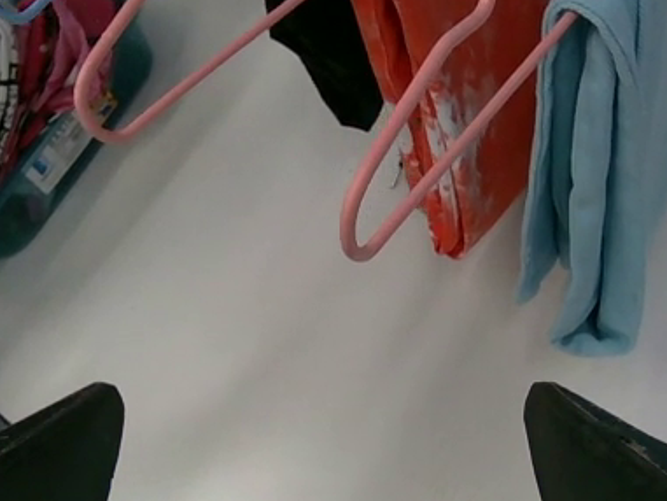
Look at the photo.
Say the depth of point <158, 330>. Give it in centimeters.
Its depth is about 62.2 cm.

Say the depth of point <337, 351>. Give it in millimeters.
Estimated at 556 mm.

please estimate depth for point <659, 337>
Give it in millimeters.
The depth is 481 mm.

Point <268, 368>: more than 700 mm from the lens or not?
no

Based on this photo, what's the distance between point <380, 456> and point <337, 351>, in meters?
The distance is about 0.094 m.

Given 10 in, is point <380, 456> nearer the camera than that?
no

